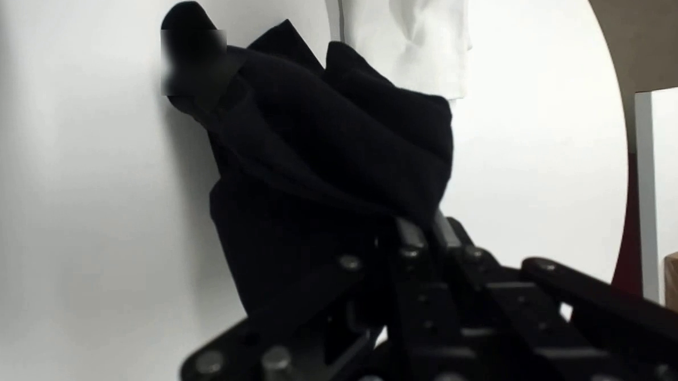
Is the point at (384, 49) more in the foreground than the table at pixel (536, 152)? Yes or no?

Yes

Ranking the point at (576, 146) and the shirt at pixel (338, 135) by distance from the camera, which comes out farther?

point at (576, 146)

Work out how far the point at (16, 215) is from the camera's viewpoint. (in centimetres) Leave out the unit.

39.5

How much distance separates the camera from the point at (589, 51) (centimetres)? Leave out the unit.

61.8

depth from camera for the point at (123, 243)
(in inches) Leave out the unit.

16.8

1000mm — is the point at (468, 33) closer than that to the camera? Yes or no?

Yes

